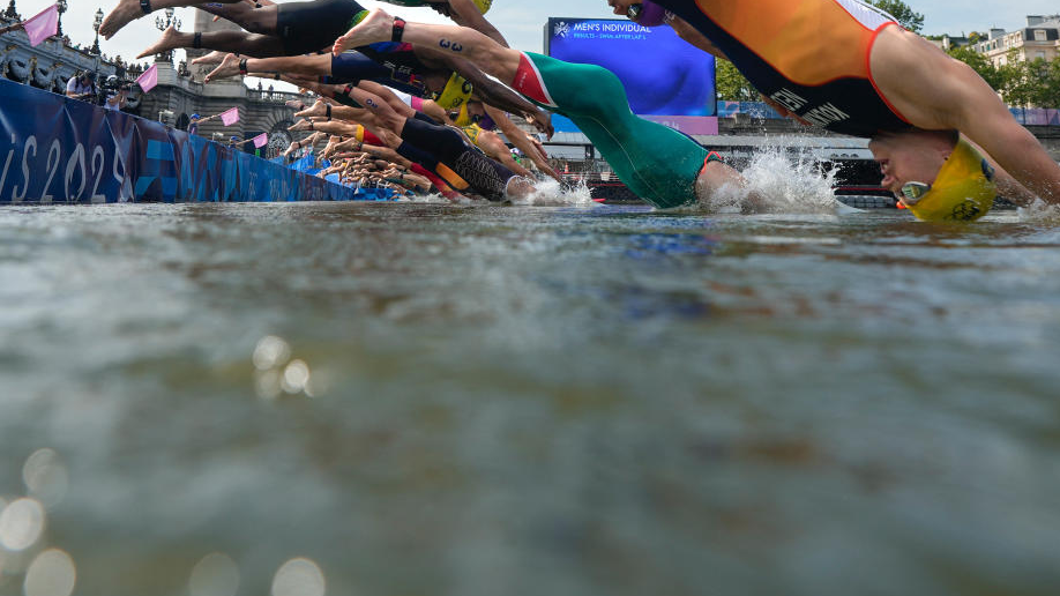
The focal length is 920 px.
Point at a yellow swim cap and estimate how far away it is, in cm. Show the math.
Pixel: (957, 187)
Edges: (918, 218), (986, 163)
Span in pixels = √((986 - 918)² + (218 - 163)²) = 87 px
Actual span ≈ 17.9 cm
Distance = focal length × actual span / span in pixels = 920 × 17.9 / 87 = 189.3 cm
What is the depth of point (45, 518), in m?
0.47
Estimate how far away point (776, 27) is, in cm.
179.0
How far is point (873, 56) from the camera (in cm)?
175.5
